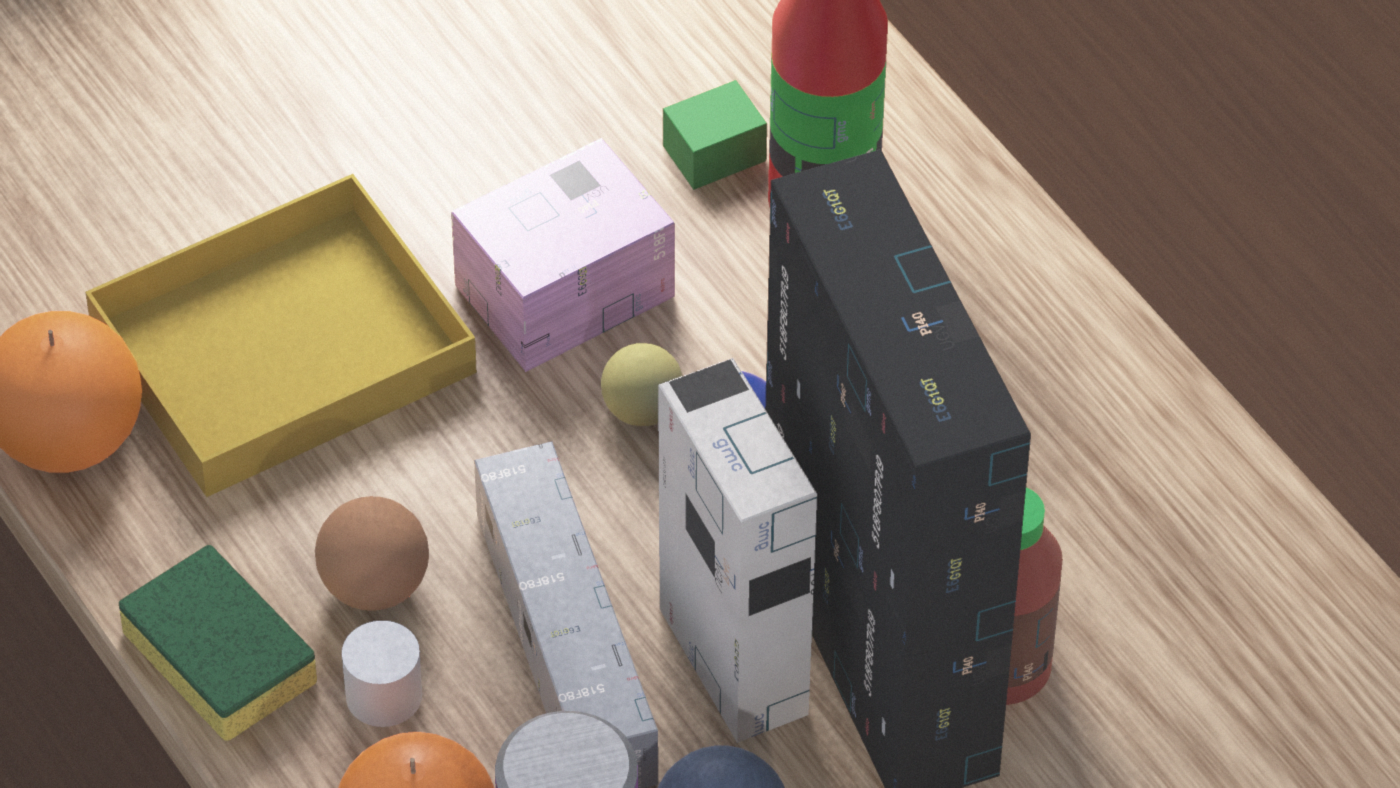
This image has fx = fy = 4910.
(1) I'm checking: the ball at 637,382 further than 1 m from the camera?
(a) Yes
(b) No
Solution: (a)
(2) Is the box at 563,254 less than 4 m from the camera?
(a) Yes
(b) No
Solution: (a)
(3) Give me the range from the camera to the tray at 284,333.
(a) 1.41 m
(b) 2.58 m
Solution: (b)
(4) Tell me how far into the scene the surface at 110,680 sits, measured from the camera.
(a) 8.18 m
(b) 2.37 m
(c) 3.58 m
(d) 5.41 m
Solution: (c)
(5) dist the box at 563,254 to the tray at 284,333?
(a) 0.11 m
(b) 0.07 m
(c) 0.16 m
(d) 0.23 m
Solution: (c)
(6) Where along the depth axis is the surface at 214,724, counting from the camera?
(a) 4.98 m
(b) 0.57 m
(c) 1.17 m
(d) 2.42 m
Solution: (d)
